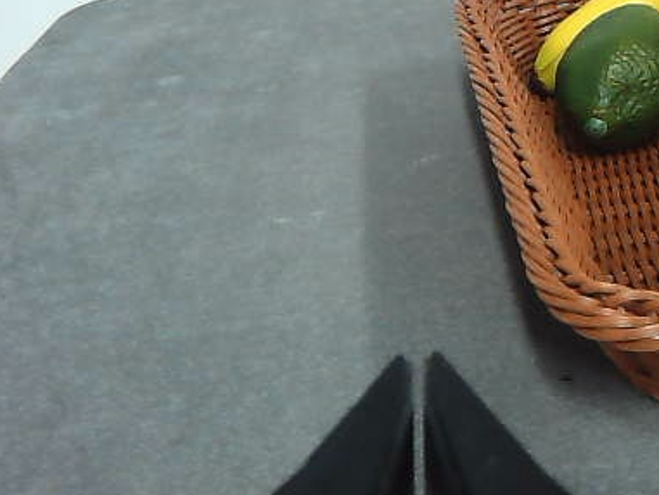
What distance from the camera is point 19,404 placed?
0.310 meters

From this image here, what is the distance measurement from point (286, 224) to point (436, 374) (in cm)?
26.5

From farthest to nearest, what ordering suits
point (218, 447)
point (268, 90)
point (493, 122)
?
point (268, 90)
point (493, 122)
point (218, 447)

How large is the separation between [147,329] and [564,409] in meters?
0.168

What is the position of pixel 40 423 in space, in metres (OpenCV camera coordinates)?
(-0.101, 0.062, 0.300)

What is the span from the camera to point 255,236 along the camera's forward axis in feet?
1.211

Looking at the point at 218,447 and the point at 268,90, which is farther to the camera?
the point at 268,90

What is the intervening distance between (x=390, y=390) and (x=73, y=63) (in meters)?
0.542

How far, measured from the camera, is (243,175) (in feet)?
1.362

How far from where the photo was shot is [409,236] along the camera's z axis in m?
0.348

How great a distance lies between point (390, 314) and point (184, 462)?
0.301ft

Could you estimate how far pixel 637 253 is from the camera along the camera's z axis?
0.973 ft

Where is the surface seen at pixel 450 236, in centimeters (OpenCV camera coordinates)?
(5.3, -0.5, 34.2)

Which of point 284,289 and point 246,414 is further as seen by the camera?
point 284,289

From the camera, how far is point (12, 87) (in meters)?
0.569

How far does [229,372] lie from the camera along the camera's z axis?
0.302m

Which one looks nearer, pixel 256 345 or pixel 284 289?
pixel 256 345

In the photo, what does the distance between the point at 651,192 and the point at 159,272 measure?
8.56 inches

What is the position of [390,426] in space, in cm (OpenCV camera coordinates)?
(0.8, 2.2, 9.9)

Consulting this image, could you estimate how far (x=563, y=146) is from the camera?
1.181ft

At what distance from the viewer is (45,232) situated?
40.3 cm

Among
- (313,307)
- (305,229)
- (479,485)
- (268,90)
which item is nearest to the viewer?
(479,485)

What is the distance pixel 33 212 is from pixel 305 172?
0.139 m
